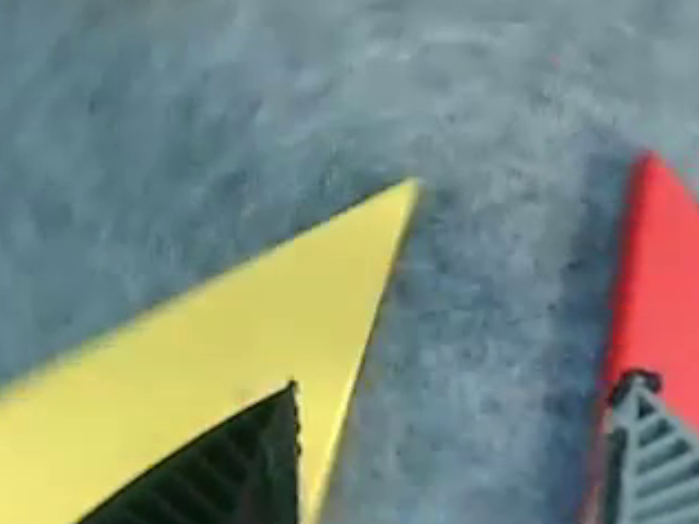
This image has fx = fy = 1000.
### I want to know how far the yellow triangle at pixel (155, 385) is from the camera. Round it. Tell me briefly.
Maybe 14 centimetres.

### What depth would a depth sensor at the camera report for point (116, 281)? Round it. Tell me briefly.
Around 14 centimetres.

### Looking at this photo, what's the depth of point (602, 186)? Round it. Tell me briefly.
That's 14 centimetres.

### Point (21, 149) is how far from the camera? Round it. Tell me briefly.
Point (21, 149) sits about 14 centimetres away.

